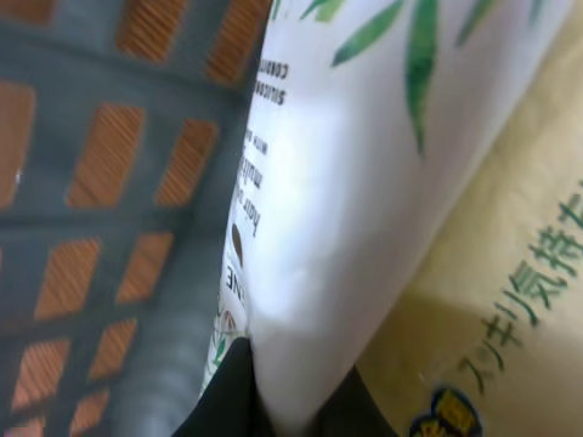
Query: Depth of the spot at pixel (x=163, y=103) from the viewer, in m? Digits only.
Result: 0.091
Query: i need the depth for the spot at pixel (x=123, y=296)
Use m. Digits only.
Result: 0.120
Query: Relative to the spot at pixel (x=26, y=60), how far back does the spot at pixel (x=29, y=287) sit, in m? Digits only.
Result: 0.027
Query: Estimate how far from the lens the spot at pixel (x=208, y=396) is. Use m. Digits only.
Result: 0.067
